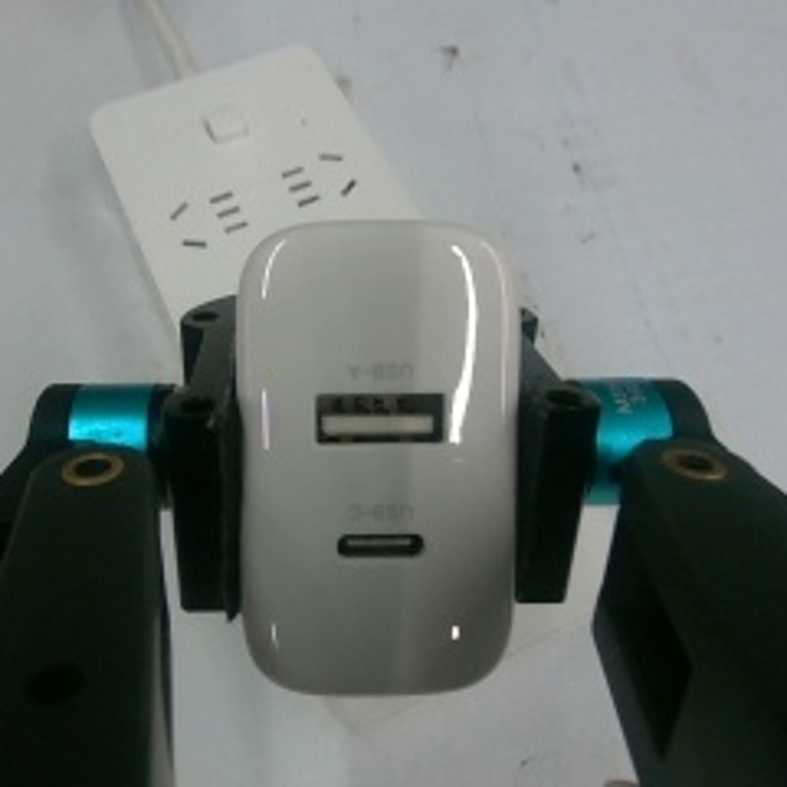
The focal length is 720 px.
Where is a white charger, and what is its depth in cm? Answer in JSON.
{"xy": [372, 477], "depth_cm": 9.0}
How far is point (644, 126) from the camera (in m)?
0.28
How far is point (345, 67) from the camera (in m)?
0.30
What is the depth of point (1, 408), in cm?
23.2
